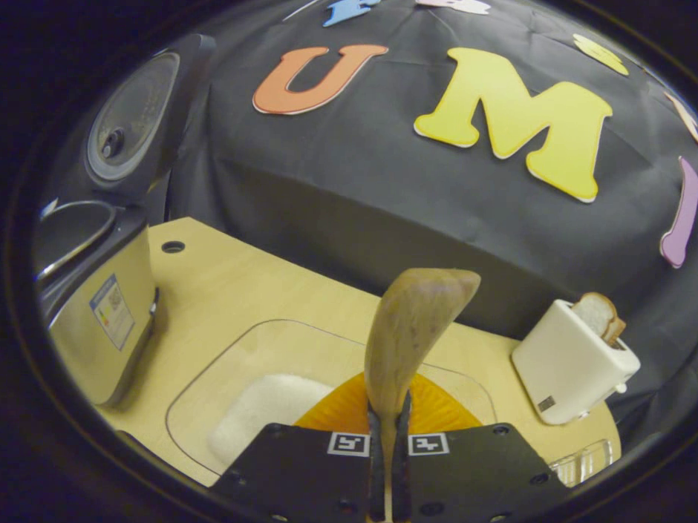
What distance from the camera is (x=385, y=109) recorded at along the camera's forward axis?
379 millimetres

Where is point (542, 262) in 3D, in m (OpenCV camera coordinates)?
(0.324, -0.008, 0.319)

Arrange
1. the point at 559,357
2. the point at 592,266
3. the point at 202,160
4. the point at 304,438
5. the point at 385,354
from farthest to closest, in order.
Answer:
the point at 202,160 → the point at 592,266 → the point at 559,357 → the point at 385,354 → the point at 304,438

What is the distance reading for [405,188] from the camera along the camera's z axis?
39.6cm

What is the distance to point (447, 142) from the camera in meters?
0.35

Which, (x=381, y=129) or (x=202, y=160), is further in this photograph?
(x=202, y=160)

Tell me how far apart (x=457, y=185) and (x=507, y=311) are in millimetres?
280

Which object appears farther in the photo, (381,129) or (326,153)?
(326,153)

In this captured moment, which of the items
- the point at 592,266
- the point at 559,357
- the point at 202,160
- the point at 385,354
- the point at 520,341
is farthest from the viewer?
the point at 202,160

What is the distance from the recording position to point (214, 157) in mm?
593

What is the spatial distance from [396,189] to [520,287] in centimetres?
29.7

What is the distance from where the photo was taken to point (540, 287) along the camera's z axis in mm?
335

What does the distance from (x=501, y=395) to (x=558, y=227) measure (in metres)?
0.32

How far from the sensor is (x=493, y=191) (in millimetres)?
334

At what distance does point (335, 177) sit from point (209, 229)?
0.38 m

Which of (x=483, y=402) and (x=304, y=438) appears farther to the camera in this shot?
(x=483, y=402)

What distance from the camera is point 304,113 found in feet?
1.44

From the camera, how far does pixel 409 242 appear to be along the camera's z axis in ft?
1.38

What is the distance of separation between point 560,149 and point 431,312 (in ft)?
1.43

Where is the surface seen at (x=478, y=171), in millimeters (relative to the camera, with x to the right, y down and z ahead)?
(205, -175, 338)

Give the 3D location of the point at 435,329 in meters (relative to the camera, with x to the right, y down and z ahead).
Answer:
(0.031, 0.028, 0.082)

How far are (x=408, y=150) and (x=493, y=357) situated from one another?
435 millimetres

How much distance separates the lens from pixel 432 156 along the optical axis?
0.37m
